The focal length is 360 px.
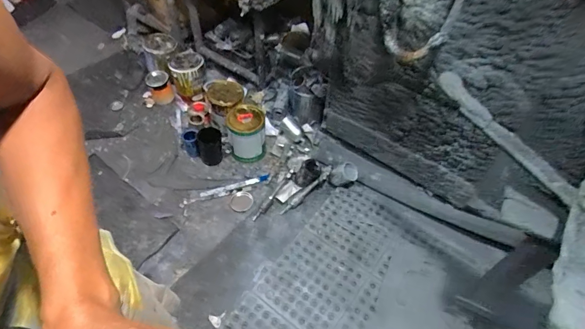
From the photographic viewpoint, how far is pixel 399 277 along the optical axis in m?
1.293

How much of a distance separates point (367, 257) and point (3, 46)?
4.170ft

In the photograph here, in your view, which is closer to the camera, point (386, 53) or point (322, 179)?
point (386, 53)

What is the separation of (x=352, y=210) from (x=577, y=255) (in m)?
0.955

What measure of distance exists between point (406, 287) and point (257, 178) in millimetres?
738

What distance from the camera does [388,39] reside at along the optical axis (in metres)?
1.058

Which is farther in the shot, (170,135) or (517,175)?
(170,135)

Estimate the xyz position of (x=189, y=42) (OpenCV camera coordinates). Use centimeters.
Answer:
(-60.0, -71.2, 209.5)

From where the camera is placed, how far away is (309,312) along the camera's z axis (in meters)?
1.213

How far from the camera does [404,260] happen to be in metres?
1.331

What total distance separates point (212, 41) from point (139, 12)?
0.710m

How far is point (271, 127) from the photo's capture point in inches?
70.31

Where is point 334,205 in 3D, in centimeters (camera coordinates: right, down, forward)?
(17.4, 17.0, 149.4)

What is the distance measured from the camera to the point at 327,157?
166.6 cm

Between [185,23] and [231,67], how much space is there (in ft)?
1.307

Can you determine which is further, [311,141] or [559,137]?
[311,141]

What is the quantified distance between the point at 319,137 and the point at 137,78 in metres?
1.092

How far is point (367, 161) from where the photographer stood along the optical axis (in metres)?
1.610

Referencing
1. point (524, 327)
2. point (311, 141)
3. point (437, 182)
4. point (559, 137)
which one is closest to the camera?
point (559, 137)

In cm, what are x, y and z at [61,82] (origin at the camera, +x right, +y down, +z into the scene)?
(-21.6, -7.7, 33.6)

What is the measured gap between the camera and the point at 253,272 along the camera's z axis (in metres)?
1.298

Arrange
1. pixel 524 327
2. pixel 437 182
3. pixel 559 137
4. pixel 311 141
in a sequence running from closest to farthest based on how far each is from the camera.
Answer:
1. pixel 559 137
2. pixel 524 327
3. pixel 437 182
4. pixel 311 141

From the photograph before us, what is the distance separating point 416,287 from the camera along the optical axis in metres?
1.262
